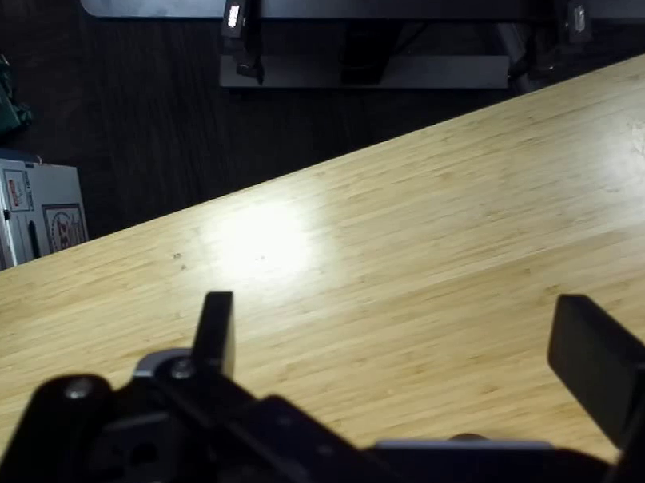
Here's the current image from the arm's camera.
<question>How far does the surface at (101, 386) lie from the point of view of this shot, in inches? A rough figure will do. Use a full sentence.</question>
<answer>The z-distance from the camera to the surface at (101, 386) is 4 inches.</answer>
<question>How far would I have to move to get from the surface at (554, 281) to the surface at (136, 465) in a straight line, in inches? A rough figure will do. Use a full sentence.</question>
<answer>The direct distance between the surface at (554, 281) and the surface at (136, 465) works out to 22 inches.</answer>
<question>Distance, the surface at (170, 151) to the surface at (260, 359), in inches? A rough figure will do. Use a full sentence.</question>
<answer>A string stretched from the surface at (170, 151) to the surface at (260, 359) would measure 34 inches.</answer>
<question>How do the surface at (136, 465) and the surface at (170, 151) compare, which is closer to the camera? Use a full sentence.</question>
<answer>Comparing how far the surface at (136, 465) and the surface at (170, 151) are from the camera, the nearer is the surface at (136, 465).</answer>
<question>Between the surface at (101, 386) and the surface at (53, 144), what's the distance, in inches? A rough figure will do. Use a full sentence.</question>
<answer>Between the surface at (101, 386) and the surface at (53, 144), the distance is 56 inches.</answer>
